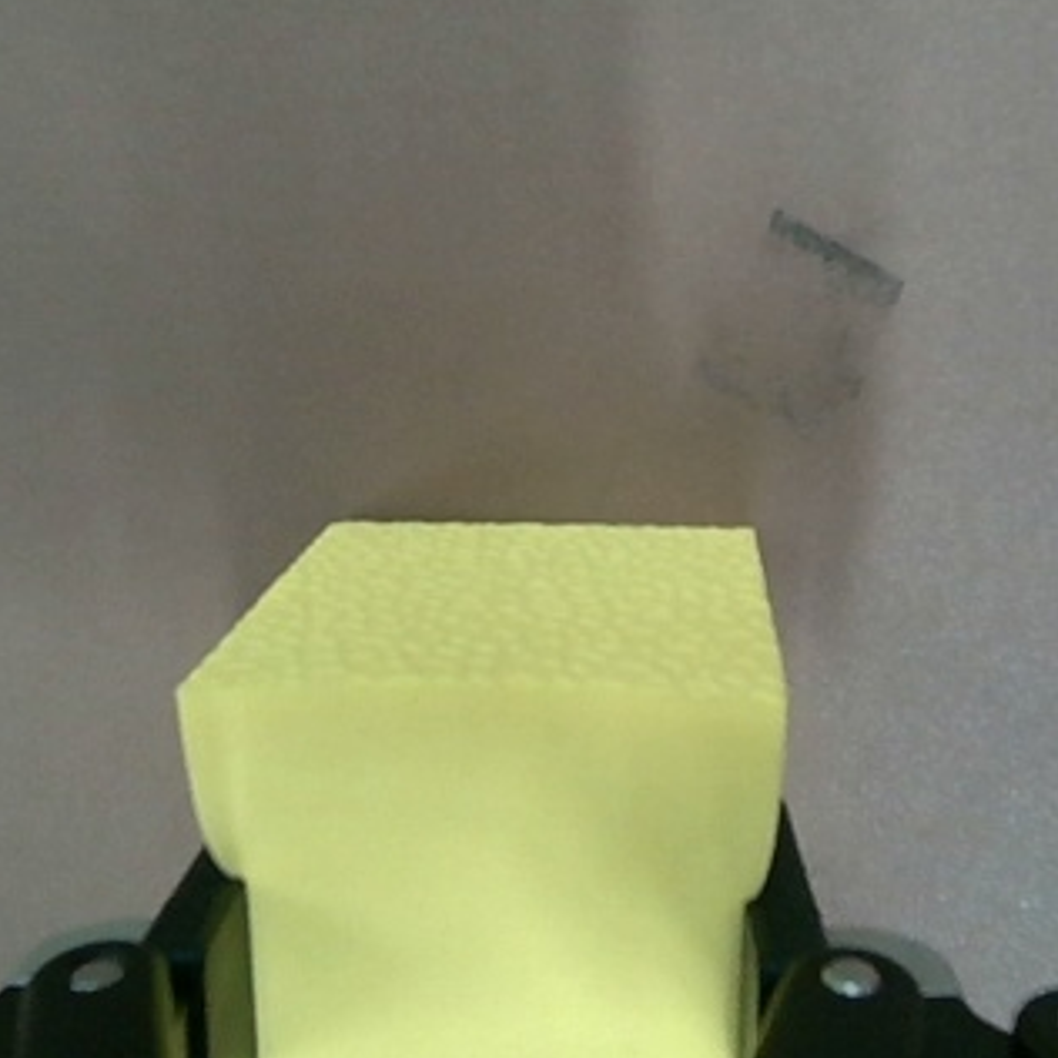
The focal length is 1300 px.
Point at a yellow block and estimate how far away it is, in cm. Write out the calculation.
Pixel: (487, 748)
Edge pixels: (225, 870), (765, 870)
Size in the image = 765 − 225 = 540 px
Real size ≈ 5.6 cm
Distance from the camera = focal length × real size ÷ size in the image = 1300 × 5.6 ÷ 540 = 13.5 cm
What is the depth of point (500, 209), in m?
0.176
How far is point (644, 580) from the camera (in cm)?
15.8
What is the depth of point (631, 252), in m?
0.175
